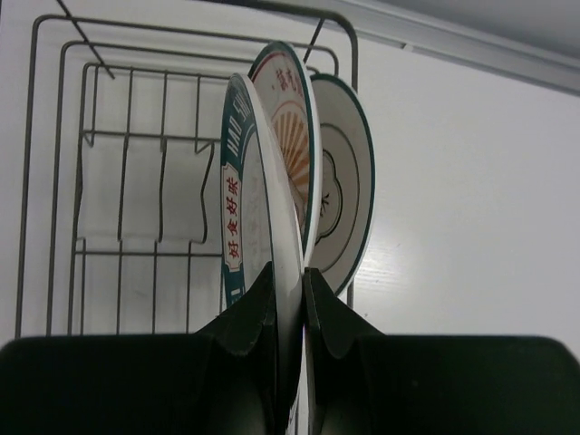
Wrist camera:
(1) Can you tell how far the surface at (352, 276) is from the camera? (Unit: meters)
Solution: 0.219 meters
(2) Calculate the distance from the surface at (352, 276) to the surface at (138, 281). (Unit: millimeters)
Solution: 226 millimeters
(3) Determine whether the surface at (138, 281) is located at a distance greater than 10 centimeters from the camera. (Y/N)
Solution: Y
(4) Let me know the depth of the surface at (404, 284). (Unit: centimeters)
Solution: 39.2 centimeters
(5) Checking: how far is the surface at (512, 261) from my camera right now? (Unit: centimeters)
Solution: 41.7 centimeters
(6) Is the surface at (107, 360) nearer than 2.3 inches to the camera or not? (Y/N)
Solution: Y
